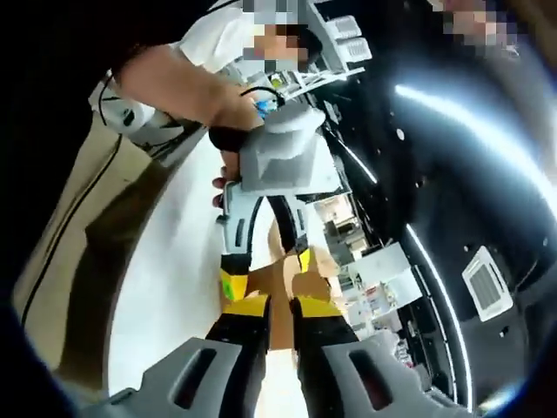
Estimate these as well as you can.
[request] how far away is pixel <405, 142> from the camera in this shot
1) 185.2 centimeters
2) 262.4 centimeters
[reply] 2
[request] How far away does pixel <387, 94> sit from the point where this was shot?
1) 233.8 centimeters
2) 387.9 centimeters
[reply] 1
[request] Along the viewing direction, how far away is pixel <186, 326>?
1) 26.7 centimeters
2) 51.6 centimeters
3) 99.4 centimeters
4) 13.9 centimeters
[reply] 4
